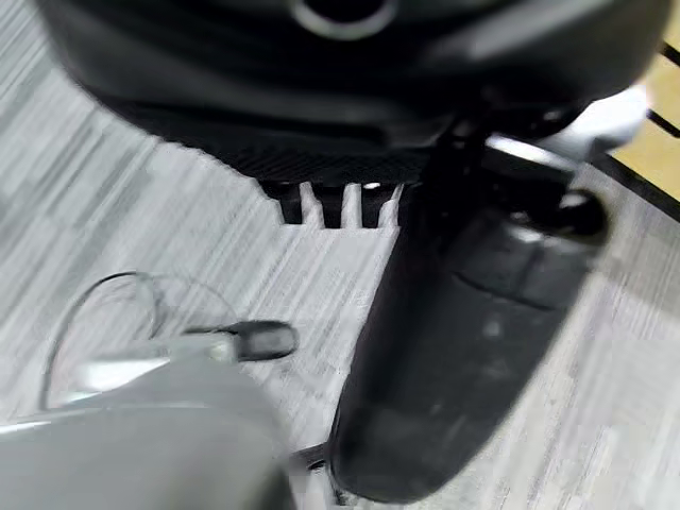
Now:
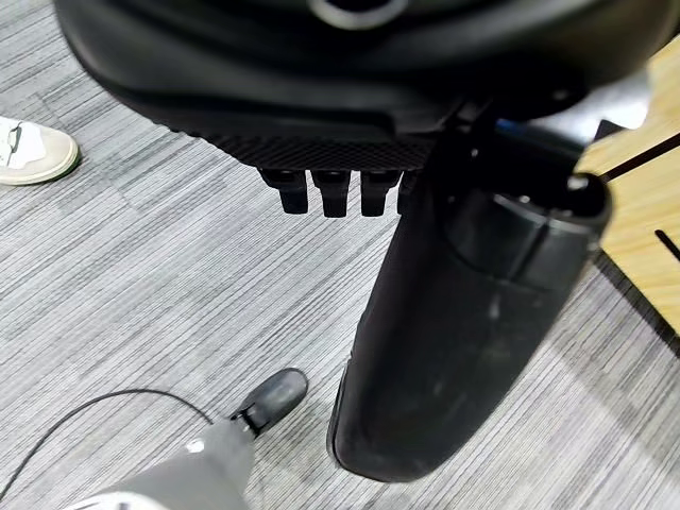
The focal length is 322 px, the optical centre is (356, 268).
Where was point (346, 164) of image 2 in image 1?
on the gripper
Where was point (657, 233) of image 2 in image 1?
hidden
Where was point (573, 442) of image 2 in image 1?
[584, 321]
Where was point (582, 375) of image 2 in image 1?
hidden
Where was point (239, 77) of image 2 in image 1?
on the gripper
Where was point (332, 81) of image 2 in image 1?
on the gripper
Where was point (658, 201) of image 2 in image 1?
hidden
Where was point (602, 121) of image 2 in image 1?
on the gripper
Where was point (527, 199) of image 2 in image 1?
on the gripper
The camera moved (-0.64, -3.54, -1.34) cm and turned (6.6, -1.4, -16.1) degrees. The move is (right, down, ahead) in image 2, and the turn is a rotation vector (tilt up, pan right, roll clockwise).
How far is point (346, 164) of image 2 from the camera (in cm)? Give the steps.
Same point in image 1: it moves with the camera, so can't triangulate
Depth by eye: about 8.4 cm
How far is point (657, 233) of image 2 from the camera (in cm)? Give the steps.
Same point in image 1: hidden, so can't triangulate
Depth by eye: about 54.3 cm
